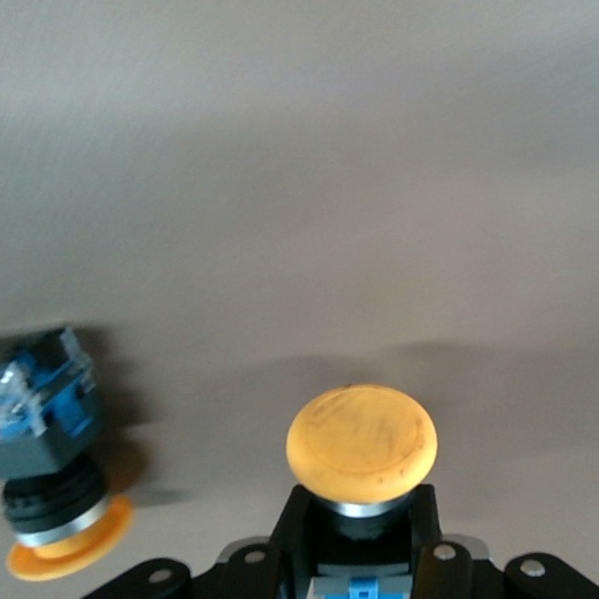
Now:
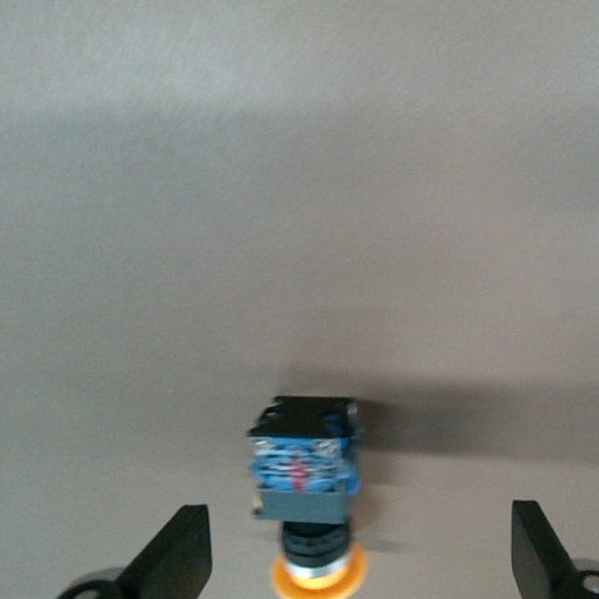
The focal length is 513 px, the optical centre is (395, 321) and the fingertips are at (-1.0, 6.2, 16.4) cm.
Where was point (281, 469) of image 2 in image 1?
out of view
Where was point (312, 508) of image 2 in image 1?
[14, 459]
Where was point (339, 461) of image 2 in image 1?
[27, 395]
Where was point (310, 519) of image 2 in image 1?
[18, 473]
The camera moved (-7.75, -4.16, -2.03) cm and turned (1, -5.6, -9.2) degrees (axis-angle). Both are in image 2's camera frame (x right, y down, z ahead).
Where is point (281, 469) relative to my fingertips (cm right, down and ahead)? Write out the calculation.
Match in image 1: out of view, so can't triangulate
Estimated depth ≈ 18.5 cm
Right of the camera = (x - centre x) · depth / focal length = (281 - 395) · 18.5 / 513 = -4.1 cm
Down from the camera = (y - centre y) · depth / focal length = (469 - 321) · 18.5 / 513 = 5.3 cm
Offset = (right, down, depth) - fingertips = (-4.1, 5.3, 18.5) - (-1.0, 6.2, 16.4) = (-3.1, -0.9, 2.1) cm
Between the fingers? no
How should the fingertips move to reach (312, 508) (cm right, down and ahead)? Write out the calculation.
Match in image 1: (14, 459)
Lens distortion: small
Corrected for the turn = (14, 459) rotated by (-1, 5.6, 9.2) degrees = (69, 404)
Disparity in x = 69 - 312 = -243 px
Pixels from centre = 69 - 395 = -326 px
Depth = (focal length · move right - pixels from centre · move ahead) / disparity = (513 · (-7.75) - (-326) · (-2.03)) / (-243) = (-3975.75 - 661.78) / (-243) = -4637.53 / (-243) = 19.1 cm
Right of the camera = (x - centre x) · depth / focal length = (312 - 395) · 19.1 / 513 = -3.1 cm
Down from the camera = (y - centre y) · depth / focal length = (508 - 321) · 19.1 / 513 = 7.0 cm
Offset = (right, down, depth) - fingertips = (-3.1, 7.0, 19.1) - (-1.0, 6.2, 16.4) = (-2.1, 0.8, 2.7) cm
Between the fingers? no
